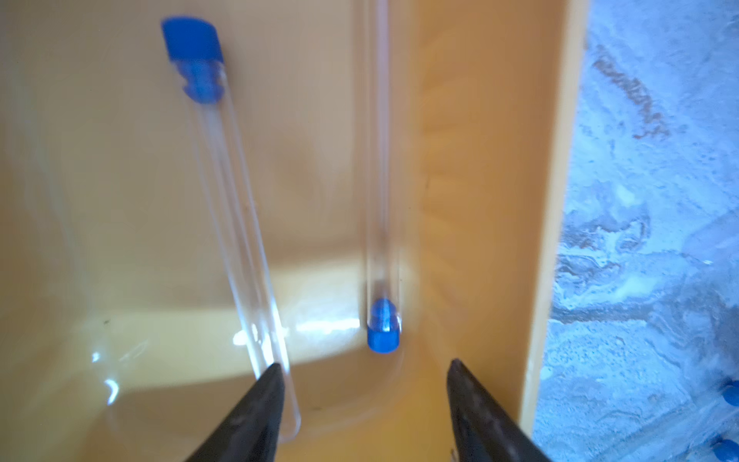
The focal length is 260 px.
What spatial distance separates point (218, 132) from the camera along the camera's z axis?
9.7cm

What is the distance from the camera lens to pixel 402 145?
0.112m

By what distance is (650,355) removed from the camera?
0.195 m

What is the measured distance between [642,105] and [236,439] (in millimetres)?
229

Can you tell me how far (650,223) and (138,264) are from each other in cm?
27.7

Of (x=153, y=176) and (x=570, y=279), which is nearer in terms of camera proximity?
(x=153, y=176)

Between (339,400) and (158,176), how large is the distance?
0.418 feet

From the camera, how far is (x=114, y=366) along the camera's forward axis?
4.24 inches

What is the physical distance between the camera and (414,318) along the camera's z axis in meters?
0.130

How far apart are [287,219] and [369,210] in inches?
1.41

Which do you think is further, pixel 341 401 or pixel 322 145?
pixel 341 401

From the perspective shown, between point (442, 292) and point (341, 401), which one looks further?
point (341, 401)

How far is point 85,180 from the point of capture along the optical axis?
9.1cm

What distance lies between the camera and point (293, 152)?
0.342 ft

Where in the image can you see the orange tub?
(548, 200)

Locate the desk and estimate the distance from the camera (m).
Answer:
(639,240), 0.165 m

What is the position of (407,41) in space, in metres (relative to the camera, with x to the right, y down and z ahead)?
(0.016, -0.069, 0.102)

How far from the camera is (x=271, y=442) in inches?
3.27

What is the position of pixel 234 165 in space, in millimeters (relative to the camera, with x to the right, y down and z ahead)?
(-51, -22, 101)
